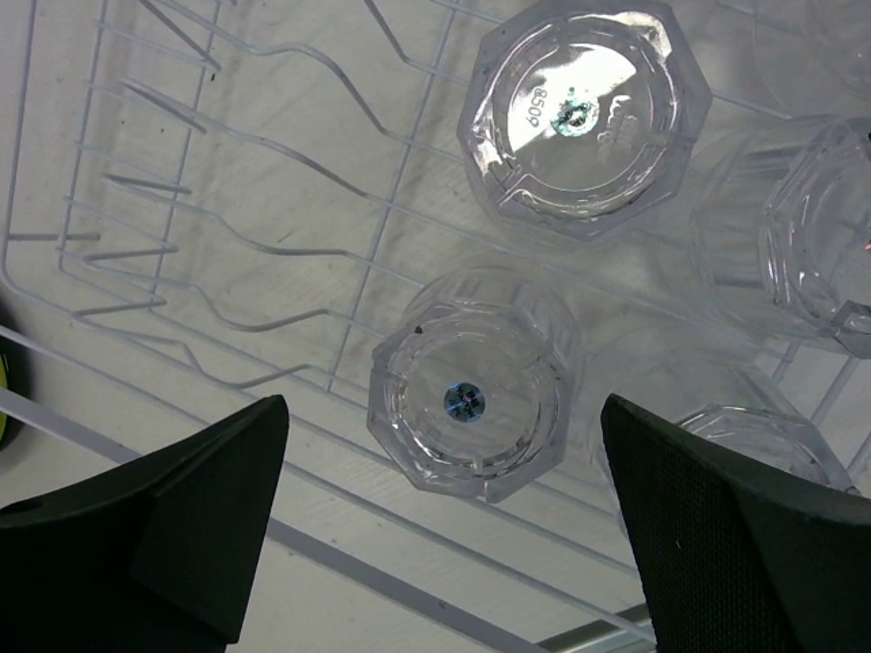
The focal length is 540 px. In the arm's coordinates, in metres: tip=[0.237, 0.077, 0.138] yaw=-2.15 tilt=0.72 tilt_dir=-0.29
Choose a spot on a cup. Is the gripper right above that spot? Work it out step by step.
Cup: pixel (466, 403)
Going straight down, the gripper lands at: (455, 382)
Offset right in the picture ≈ 0.003 m
Offset up in the picture ≈ -0.006 m
Picture right, in the arm's axes = (cos(yaw), sin(yaw)) = (cos(-2.15), sin(-2.15)) = (-0.547, -0.837)
Picture up, in the arm's axes = (-sin(yaw), cos(yaw)) = (0.837, -0.547)
Move = offset right × picture right + offset up × picture up = 0.003 × (-0.547, -0.837) + (-0.006) × (0.837, -0.547) = (-0.007, 0.001) m
Goal = tip + move = (0.237, 0.077) + (-0.007, 0.001) = (0.230, 0.078) m
Distance to move = √((-0.007)² + 0.001²) = 0.007 m
Lined up (within 0.02 m)? 0.007 < 0.02, so yes
